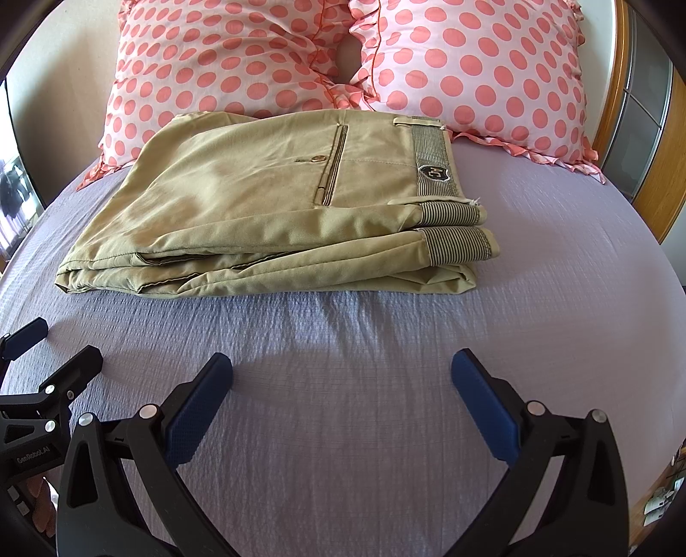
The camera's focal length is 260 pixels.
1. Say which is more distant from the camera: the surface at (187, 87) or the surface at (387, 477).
the surface at (187, 87)
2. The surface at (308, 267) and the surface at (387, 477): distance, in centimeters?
~9.6 cm
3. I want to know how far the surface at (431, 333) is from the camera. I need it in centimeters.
~12.3 cm
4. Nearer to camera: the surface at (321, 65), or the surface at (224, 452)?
the surface at (224, 452)
